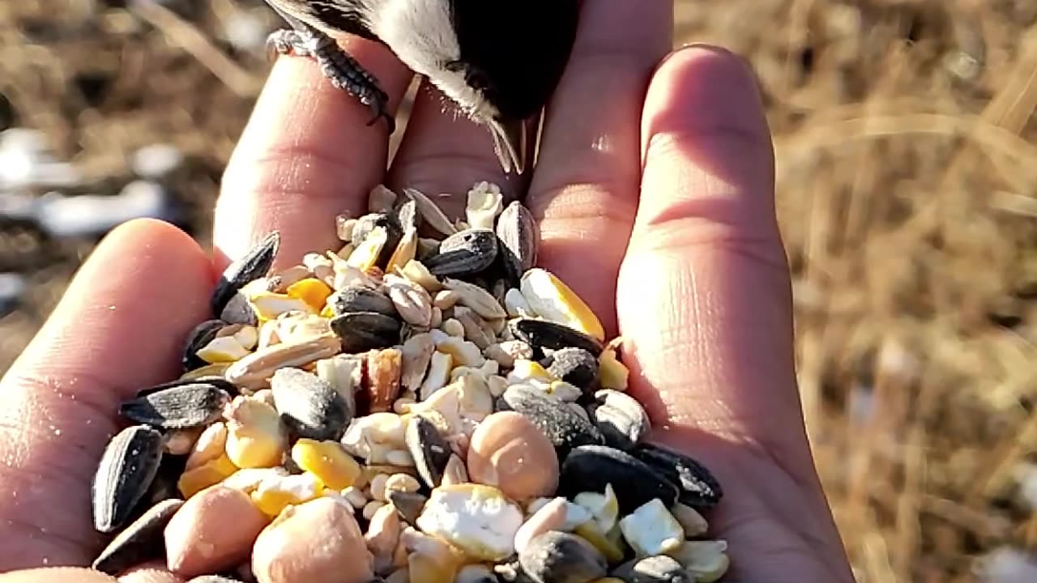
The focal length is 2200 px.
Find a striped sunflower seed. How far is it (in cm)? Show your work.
Location: (177, 406)
Endpoints: (119, 414), (229, 399)
Apparent size = √((229 − 119)² + (414 − 399)²) = 111 px
Actual size ≈ 1.1 cm
Depth = focal length × actual size / apparent size = 2200 × 1.1 / 111 = 21.8 cm
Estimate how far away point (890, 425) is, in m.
0.296
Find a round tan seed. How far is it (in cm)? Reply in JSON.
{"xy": [211, 532], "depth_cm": 19.8}
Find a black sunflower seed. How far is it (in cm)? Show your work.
Location: (616, 474)
Endpoints: (562, 464), (677, 491)
Apparent size = √((677 − 562)² + (491 − 464)²) = 118 px
Actual size ≈ 1.1 cm
Depth = focal length × actual size / apparent size = 2200 × 1.1 / 118 = 20.5 cm
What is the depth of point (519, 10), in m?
0.240
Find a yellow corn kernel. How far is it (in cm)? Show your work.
Location: (558, 302)
Endpoints: (522, 276), (603, 335)
Apparent size = √((603 − 522)² + (335 − 276)²) = 100 px
Actual size ≈ 1.0 cm
Depth = focal length × actual size / apparent size = 2200 × 1.0 / 100 = 22.0 cm
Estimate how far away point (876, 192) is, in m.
0.317
